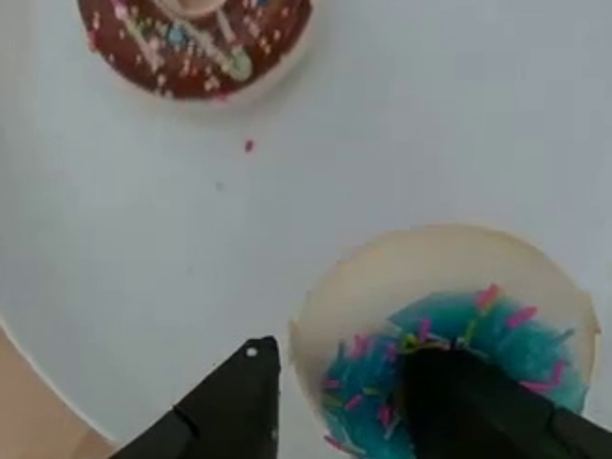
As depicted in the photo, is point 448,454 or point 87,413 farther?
point 87,413

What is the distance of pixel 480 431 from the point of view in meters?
0.074

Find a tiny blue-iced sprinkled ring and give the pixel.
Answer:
(365, 398)

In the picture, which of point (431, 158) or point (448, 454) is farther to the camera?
point (431, 158)

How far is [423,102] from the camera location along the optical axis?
0.134m

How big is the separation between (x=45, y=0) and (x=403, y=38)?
0.075 metres

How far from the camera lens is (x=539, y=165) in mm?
136

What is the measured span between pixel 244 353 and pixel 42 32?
0.080 meters

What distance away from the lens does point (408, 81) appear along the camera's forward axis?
133 millimetres

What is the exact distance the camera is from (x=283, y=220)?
0.442ft

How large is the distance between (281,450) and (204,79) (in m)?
0.083

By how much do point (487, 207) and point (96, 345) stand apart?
0.091 metres

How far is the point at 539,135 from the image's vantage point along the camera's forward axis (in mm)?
135

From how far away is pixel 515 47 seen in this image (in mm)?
132

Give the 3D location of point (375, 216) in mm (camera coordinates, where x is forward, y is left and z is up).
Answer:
(136, -15, 3)

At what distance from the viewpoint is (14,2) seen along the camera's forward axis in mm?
121

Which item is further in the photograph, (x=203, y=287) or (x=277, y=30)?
(x=203, y=287)

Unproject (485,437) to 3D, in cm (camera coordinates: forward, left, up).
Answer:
(7.3, -2.2, -2.5)
